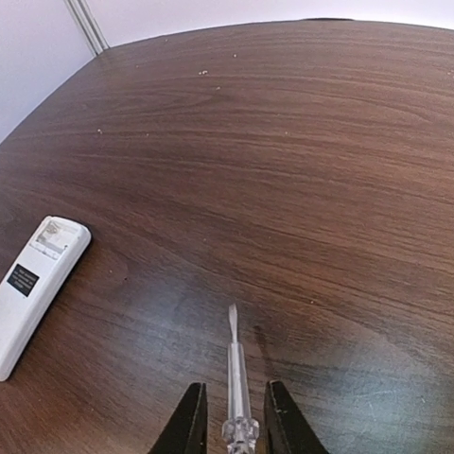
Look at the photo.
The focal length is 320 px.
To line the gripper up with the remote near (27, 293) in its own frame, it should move 14.2 centimetres left and 3.2 centimetres down.
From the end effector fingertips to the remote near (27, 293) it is 17.2 centimetres.
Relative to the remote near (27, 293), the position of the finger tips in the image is lower.
